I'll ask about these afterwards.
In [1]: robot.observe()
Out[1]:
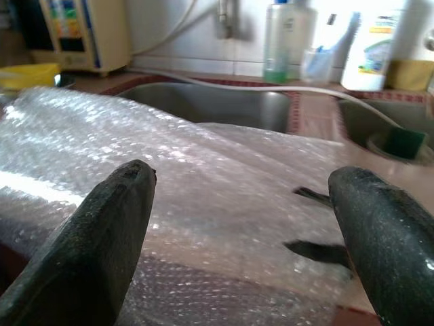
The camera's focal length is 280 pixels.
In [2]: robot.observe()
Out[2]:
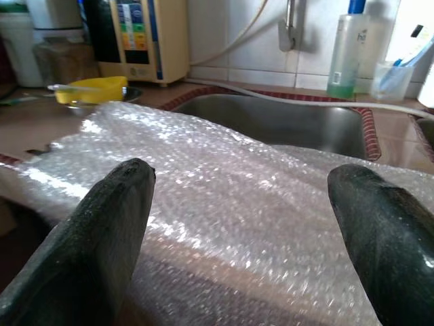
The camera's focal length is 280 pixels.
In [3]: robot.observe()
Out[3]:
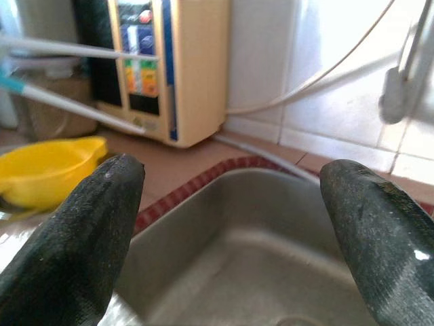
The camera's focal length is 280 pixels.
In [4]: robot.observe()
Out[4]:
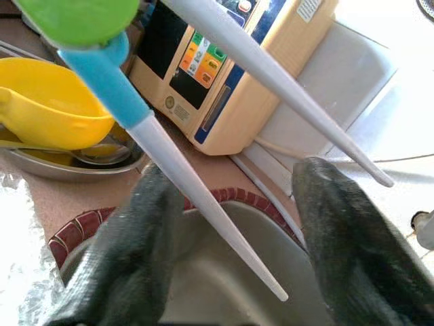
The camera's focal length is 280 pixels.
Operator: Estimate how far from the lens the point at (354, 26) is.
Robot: About 42 centimeters from the camera.
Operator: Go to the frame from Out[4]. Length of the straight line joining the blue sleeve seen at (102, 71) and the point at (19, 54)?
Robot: It's about 43 centimeters.
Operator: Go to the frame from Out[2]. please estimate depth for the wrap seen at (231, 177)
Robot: 29 centimeters, roughly.
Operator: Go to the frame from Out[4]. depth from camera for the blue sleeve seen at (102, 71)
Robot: It's roughly 6 centimeters from the lens.
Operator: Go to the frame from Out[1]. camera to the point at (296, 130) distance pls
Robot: It's about 44 centimeters away.
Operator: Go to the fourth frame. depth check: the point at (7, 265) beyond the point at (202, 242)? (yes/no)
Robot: no
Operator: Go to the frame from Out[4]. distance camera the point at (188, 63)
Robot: That's 39 centimeters.
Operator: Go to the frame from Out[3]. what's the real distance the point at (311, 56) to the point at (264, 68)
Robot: I'd say 8 centimeters.
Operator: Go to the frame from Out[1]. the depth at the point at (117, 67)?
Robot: Maybe 72 centimeters.
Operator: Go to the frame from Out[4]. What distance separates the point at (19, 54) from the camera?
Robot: Approximately 38 centimeters.
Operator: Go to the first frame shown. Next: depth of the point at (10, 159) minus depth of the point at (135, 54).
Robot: Just about -49 centimeters.
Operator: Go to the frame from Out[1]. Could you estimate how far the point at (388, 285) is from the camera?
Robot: Looks like 7 centimeters.
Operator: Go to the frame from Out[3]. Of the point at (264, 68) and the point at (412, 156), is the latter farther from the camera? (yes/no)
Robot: no
